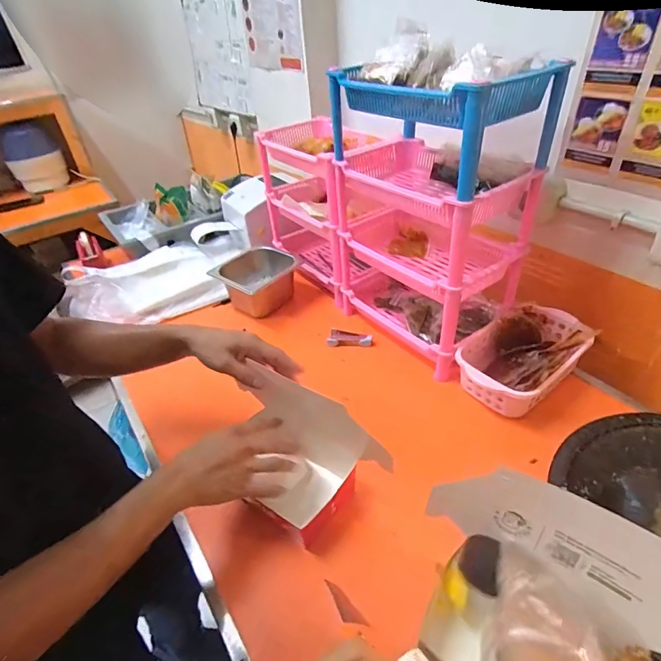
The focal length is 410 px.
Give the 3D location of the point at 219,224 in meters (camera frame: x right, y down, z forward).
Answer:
(-0.315, -0.302, 1.175)

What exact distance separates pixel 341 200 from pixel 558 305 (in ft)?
1.630

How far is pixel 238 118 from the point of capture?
1532mm

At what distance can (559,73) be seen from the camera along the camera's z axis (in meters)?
0.537

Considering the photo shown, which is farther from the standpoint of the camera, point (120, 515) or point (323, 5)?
point (323, 5)

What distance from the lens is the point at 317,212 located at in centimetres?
95.2

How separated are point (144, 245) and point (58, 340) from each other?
0.602m

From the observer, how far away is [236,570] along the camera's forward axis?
0.537 m

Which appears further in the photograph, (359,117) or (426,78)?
(359,117)

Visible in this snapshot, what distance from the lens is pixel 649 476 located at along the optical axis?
1.620 ft

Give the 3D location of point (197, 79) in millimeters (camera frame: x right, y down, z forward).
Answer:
(-518, -978, 1613)

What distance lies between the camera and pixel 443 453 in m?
0.674

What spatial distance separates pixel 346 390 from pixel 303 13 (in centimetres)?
85.1

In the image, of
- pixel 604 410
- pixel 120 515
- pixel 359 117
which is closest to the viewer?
pixel 120 515

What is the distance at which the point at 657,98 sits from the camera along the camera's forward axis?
1.922ft

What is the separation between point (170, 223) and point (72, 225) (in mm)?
552

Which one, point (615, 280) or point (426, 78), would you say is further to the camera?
point (615, 280)

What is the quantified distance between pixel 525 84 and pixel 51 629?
29.84 inches

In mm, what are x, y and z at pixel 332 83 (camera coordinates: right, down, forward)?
(4, -380, 637)

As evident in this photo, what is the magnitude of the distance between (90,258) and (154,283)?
211 mm

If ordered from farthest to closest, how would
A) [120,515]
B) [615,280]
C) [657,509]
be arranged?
[615,280] → [657,509] → [120,515]

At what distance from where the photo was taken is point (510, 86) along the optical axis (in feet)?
1.609

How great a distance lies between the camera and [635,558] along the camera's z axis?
0.378m
